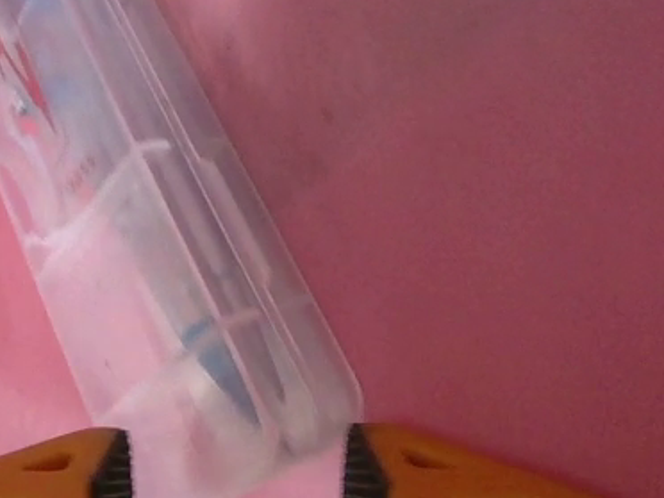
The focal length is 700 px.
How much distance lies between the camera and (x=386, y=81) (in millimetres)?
83

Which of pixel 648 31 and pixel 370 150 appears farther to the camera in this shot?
pixel 370 150

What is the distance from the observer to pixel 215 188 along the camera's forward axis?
0.323 ft

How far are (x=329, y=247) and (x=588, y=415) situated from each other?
36mm

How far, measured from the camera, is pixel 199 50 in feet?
0.34

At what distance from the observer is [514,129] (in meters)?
0.07

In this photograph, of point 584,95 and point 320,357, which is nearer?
point 584,95

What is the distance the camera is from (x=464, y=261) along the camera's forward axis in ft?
0.27

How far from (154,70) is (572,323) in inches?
2.63

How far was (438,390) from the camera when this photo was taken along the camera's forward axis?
88 mm

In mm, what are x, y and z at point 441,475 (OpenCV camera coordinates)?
(12, 25, 80)

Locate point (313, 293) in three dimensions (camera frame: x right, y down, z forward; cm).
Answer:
(-0.3, 0.6, 9.8)

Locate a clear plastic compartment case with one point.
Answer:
(115, 174)

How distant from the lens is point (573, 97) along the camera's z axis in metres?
0.07

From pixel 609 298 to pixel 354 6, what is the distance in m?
0.04

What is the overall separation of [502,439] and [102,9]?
0.08 metres

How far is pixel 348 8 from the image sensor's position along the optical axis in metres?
0.08
